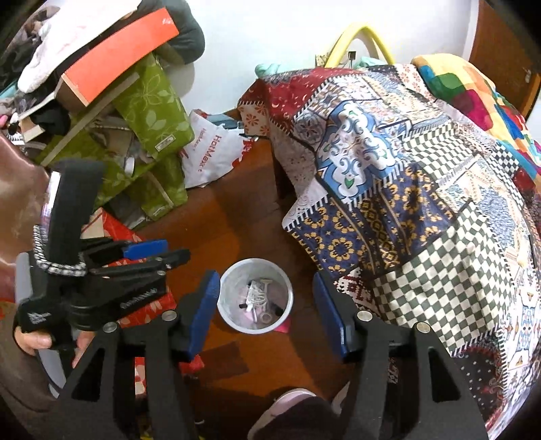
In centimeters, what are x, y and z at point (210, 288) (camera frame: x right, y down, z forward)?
(-2.9, 3.5, 10.6)

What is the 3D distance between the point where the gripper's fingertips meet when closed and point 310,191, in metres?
0.207

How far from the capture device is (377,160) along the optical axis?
0.797 ft

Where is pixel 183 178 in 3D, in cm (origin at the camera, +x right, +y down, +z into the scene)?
(-34.4, -19.3, 83.0)

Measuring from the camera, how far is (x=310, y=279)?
660 millimetres

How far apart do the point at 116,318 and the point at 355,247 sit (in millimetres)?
327

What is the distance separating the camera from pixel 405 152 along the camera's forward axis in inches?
10.05

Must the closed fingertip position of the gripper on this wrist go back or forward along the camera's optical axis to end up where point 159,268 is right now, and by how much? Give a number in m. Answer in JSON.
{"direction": "forward", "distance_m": 0.024}

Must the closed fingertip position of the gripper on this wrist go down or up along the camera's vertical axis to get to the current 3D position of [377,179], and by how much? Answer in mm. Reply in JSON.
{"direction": "up", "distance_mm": 97}

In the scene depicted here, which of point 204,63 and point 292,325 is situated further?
point 204,63

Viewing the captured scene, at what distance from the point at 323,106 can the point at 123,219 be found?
86.5cm

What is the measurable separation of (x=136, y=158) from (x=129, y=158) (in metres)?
0.023

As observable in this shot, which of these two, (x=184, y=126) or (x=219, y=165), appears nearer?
(x=184, y=126)

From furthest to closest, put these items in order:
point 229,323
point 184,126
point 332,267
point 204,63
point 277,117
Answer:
point 204,63, point 184,126, point 229,323, point 277,117, point 332,267

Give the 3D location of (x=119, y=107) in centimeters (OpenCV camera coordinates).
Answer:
(-33.9, -27.2, 34.1)

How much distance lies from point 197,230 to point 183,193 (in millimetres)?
177

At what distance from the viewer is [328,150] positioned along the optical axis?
0.283 metres

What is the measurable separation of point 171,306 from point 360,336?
0.698m

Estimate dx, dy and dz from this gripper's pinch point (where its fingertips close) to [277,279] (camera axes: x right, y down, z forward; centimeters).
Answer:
(3.5, 12.0, 44.1)

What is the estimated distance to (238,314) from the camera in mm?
598

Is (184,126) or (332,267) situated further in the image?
(184,126)

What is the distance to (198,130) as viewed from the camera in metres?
0.721

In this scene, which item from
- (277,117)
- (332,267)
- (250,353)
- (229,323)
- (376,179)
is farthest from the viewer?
(250,353)

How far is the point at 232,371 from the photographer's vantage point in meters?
0.556

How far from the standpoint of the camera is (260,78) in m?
0.374

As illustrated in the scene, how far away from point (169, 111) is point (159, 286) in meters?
0.483

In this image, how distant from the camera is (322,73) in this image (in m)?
0.304
